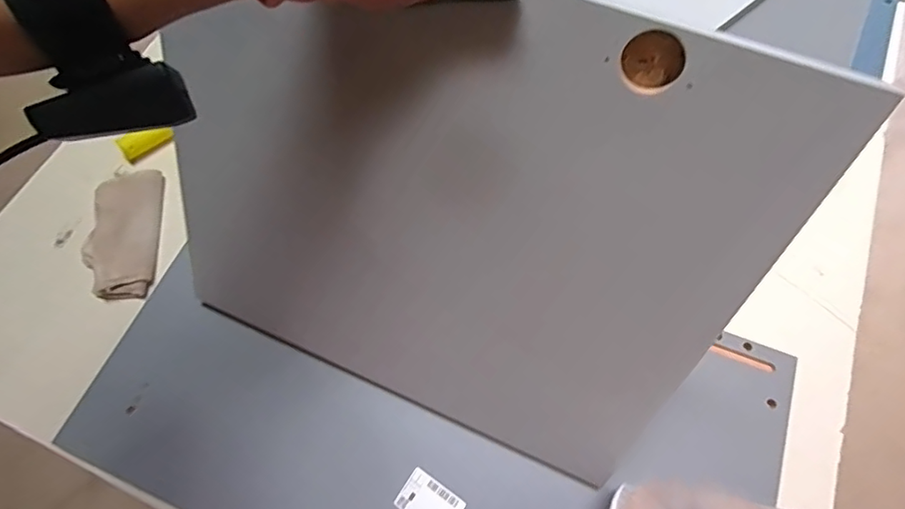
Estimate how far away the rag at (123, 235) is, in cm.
60.2
